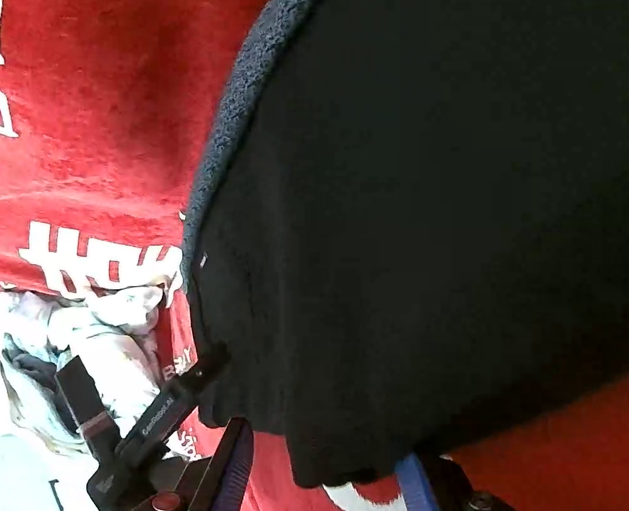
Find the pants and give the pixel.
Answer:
(519, 183)

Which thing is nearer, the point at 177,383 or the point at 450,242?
the point at 450,242

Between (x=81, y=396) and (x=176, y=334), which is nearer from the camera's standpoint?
(x=81, y=396)

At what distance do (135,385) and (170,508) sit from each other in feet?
2.239

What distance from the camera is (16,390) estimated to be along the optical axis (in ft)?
2.039

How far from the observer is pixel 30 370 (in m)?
0.623

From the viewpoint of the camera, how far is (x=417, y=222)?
118 mm

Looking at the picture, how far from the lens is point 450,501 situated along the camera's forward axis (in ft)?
0.258

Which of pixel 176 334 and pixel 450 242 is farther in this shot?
pixel 176 334

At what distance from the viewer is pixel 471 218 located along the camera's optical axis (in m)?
0.101

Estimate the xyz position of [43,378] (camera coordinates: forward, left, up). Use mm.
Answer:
(619, 554, -222)

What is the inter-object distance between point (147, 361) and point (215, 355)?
49.7 centimetres

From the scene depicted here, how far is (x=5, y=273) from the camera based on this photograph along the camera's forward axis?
21.61 inches

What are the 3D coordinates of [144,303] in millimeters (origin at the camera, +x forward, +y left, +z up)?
(676, 319, -80)

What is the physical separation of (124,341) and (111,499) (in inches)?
20.53

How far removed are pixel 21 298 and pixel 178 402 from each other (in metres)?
0.634

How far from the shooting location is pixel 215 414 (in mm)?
339

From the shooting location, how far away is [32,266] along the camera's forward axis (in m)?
0.554
